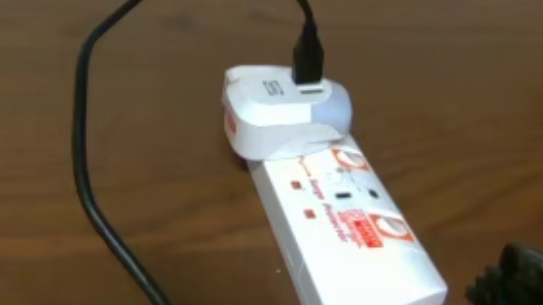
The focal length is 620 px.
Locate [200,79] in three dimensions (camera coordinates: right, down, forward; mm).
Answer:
(-53, -54, 454)

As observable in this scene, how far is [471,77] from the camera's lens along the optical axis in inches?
20.02

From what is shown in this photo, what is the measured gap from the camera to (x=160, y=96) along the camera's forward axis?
0.432 m

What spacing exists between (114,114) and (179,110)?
44 millimetres

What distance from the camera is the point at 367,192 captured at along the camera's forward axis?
13.08 inches

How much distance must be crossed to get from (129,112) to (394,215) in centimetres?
18.7

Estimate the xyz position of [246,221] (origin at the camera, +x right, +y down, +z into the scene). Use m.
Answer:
(-0.015, 0.037, 0.344)

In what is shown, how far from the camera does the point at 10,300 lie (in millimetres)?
281

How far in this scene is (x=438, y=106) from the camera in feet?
1.537

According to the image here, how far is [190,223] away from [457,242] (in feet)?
0.466

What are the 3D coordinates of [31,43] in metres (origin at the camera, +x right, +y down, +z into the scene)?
(-0.194, -0.088, 0.475)

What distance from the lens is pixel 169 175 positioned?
14.36 inches

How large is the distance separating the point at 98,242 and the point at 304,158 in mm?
119

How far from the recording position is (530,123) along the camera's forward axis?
463 millimetres

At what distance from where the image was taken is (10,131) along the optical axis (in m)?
0.380

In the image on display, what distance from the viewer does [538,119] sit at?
0.469 metres
